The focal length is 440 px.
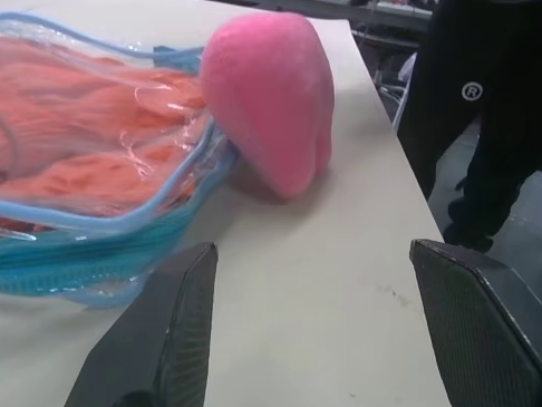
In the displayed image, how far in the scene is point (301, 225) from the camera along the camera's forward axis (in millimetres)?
232

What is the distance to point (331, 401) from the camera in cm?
14.4

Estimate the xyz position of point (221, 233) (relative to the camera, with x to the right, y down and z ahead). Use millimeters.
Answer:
(-24, 15, 211)

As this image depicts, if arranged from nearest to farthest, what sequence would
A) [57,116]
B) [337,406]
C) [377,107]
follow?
[337,406] → [57,116] → [377,107]

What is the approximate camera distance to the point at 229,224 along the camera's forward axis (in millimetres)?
219

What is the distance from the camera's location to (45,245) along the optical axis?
0.141m

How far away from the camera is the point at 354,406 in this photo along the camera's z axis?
144 millimetres

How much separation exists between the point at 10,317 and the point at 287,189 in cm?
14.0

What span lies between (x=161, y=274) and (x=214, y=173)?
136mm

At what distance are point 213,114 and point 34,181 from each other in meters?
0.084

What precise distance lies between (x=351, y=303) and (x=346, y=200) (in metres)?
0.088

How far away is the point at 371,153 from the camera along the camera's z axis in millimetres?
328

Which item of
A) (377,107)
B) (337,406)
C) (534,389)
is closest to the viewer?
(534,389)

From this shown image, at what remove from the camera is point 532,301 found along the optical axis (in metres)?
0.067

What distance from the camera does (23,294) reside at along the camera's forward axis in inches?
5.62

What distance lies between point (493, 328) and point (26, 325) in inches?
5.76

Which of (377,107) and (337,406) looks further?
(377,107)

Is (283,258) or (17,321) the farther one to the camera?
(283,258)

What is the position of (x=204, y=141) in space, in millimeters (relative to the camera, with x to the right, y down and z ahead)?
(-32, -30, 213)

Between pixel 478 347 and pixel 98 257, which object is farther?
pixel 98 257

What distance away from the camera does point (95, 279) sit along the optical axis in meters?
0.152

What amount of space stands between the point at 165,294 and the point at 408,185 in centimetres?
25.2

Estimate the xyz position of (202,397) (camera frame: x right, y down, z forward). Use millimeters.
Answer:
(-13, 36, 78)
